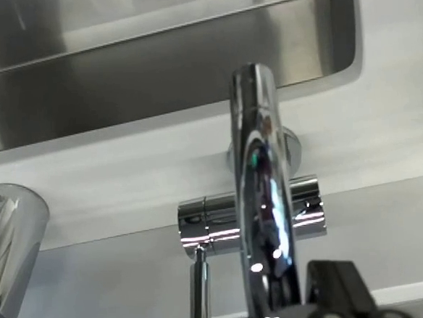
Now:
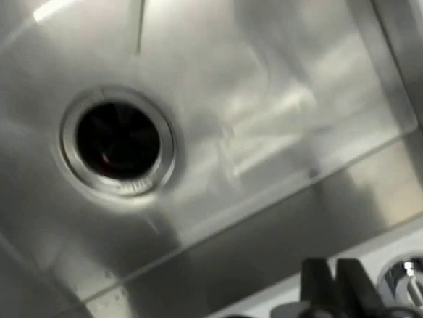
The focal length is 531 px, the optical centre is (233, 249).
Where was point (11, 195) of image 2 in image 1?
out of view
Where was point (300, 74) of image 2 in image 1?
out of view
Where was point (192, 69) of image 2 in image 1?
out of view
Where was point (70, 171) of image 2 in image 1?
out of view
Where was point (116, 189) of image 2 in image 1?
out of view
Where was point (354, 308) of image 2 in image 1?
on the gripper
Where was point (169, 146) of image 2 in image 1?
out of view
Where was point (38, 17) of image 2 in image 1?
out of view
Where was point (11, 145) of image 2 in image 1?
out of view
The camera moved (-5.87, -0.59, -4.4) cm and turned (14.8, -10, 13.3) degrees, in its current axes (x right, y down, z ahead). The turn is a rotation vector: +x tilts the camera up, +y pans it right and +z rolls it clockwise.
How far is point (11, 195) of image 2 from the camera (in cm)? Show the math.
Match in image 1: out of view, so can't triangulate
Estimated depth ≈ 60.8 cm
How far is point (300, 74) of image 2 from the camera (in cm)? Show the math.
Match in image 1: out of view, so can't triangulate
Estimated depth ≈ 53.9 cm
